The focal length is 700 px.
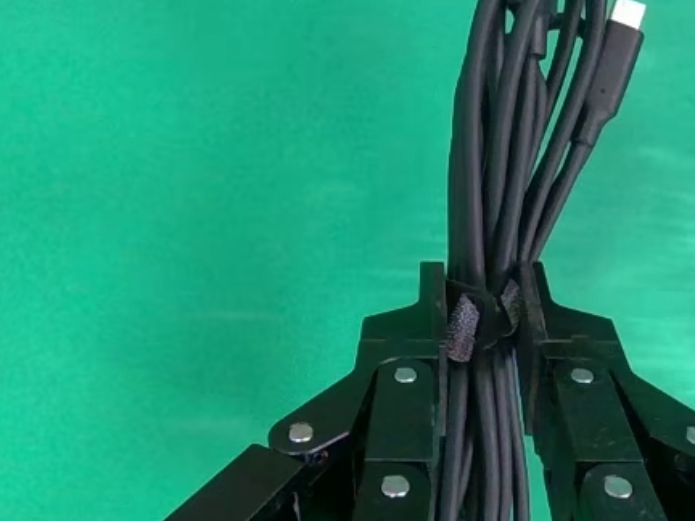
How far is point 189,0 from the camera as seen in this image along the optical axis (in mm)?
254

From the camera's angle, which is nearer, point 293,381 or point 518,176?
point 518,176

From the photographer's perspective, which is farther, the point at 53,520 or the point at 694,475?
the point at 53,520

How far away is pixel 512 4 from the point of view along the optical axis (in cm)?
14.4

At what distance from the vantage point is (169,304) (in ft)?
0.883

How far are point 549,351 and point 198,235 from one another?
6.51 inches

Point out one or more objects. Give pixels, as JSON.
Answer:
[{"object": "thin black bundled data cable", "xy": [531, 121]}]

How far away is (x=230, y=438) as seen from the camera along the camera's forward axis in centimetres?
26.8

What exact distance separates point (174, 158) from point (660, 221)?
170 millimetres

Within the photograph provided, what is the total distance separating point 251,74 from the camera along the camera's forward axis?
0.819 feet

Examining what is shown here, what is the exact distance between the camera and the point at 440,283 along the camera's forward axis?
0.506 feet

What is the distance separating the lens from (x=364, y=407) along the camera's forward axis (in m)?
0.118

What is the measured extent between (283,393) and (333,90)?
109mm

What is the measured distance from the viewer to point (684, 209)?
20.9cm

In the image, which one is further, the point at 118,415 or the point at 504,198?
the point at 118,415

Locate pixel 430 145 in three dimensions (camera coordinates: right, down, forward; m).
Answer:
(0.028, -0.038, 0.232)

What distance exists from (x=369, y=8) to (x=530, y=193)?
111 mm

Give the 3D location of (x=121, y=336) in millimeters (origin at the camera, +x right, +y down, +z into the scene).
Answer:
(-84, 29, 277)
